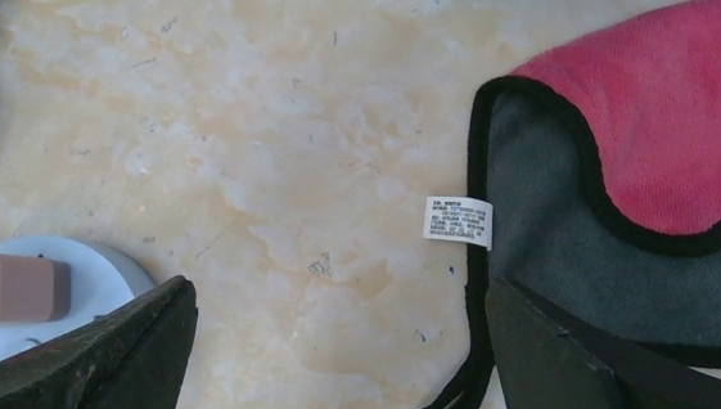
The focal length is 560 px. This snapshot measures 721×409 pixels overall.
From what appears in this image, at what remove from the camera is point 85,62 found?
298mm

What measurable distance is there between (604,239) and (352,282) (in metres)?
0.12

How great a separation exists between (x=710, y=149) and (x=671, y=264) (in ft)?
0.18

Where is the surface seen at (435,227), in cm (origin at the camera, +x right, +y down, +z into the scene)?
(3.5, 1.1, 26.0)

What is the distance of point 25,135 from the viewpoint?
0.29 metres

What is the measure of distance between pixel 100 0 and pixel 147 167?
0.10 meters

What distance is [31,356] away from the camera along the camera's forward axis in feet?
0.29

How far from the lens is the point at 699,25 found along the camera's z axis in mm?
252

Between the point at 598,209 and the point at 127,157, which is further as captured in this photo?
the point at 127,157

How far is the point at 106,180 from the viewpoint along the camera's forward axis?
0.28m

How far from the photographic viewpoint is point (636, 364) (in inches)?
3.36

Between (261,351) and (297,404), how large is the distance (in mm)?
29

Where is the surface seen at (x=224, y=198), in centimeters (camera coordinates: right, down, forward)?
(-6.8, -0.3, 27.7)

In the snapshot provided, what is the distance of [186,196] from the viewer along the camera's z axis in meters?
0.28

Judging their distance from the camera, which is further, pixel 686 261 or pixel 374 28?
pixel 374 28

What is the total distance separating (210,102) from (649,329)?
0.775 feet

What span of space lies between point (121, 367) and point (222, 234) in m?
0.18

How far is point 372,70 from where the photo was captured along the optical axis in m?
0.28

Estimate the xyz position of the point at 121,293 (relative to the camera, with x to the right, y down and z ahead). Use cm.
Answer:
(-10.5, 3.9, 24.2)

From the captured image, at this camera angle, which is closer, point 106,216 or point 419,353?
point 419,353

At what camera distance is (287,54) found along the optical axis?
290 mm
